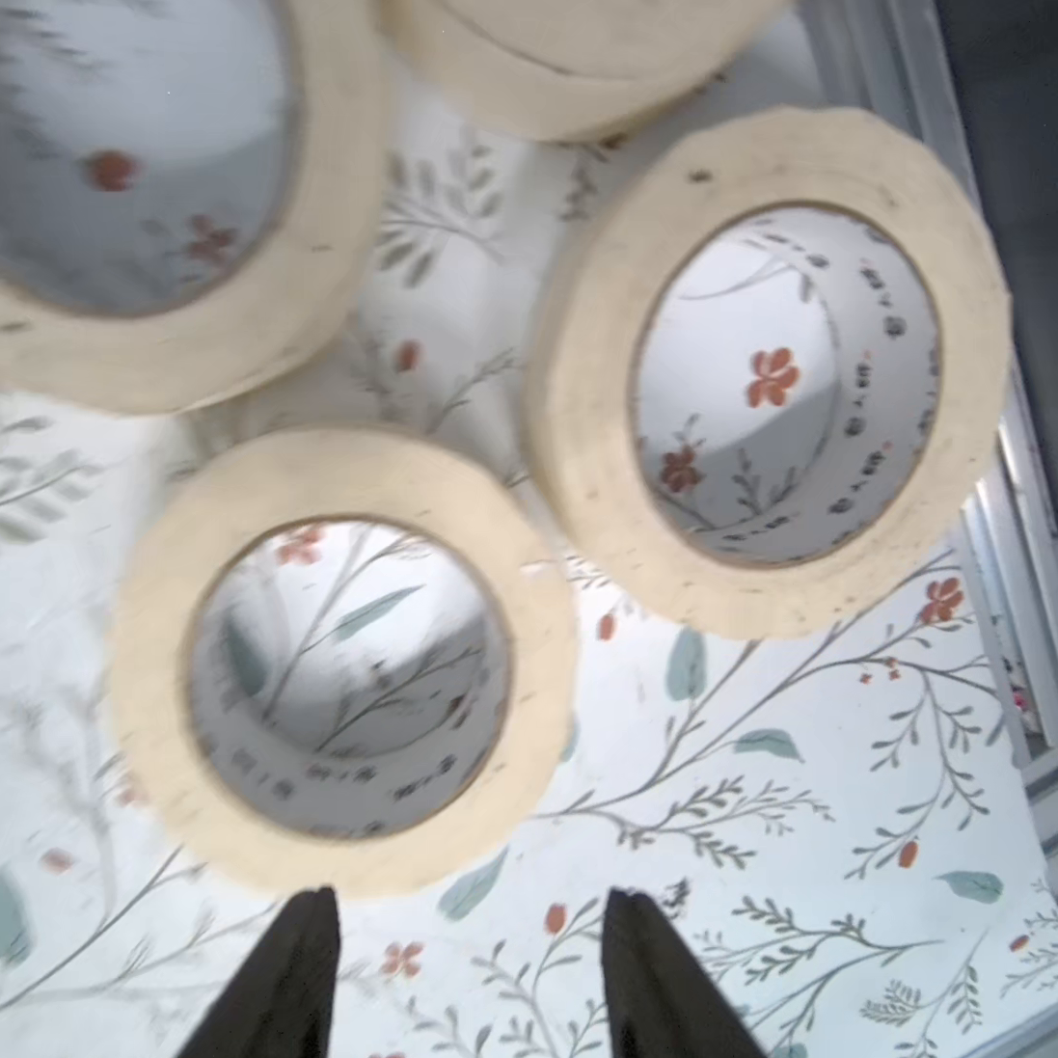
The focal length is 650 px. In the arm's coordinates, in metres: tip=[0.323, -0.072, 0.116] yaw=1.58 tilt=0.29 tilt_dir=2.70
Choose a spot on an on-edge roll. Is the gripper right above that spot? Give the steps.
On-edge roll: at (160, 317)
Where the gripper would land: (435, 658)
Error right in the picture ≈ -0.060 m
Error up in the picture ≈ 0.087 m
Picture right, in the arm's axes = (cos(yaw), sin(yaw)) = (cos(1.58), sin(1.58)) = (-0.009, 1.000)
Picture up, in the arm's axes = (-sin(yaw), cos(yaw)) = (-1.000, -0.009)
Move = error right × picture right + error up × picture up = -0.060 × (-0.009, 1.000) + 0.087 × (-1.000, -0.009) = (-0.086, -0.061) m
New position = tip + move = (0.323, -0.072) + (-0.086, -0.061) = (0.237, -0.133) m
Length of the move = √((-0.086)² + (-0.061)²) = 0.105 m
Lined up (within 0.02 m)? 0.105 ≥ 0.02, so no
